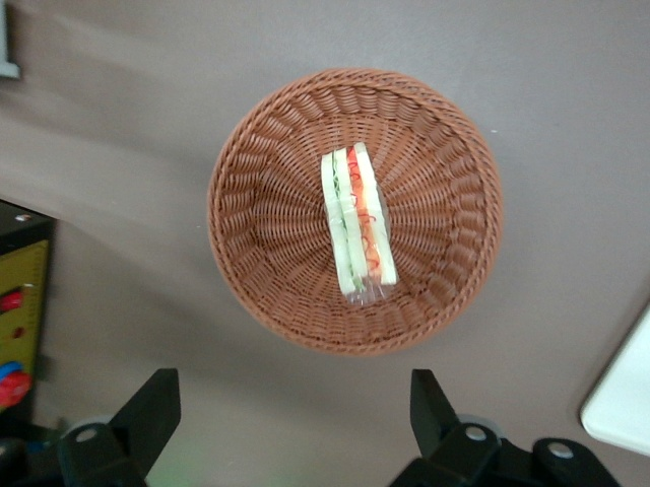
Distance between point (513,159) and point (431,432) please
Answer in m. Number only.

0.37

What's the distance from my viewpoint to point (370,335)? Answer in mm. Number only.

443

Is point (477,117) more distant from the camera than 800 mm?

No

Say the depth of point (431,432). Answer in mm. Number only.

118

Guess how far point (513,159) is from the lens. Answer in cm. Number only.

42

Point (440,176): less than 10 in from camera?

No

